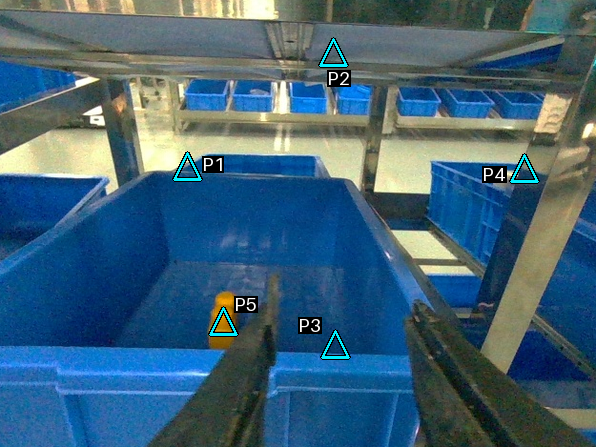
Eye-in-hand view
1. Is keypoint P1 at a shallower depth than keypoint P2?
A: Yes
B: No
B
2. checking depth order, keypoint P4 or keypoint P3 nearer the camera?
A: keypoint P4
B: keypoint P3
A
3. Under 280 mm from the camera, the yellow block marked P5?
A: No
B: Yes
A
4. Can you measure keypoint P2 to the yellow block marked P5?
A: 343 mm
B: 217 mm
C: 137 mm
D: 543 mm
A
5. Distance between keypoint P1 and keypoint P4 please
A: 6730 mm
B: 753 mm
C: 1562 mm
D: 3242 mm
B
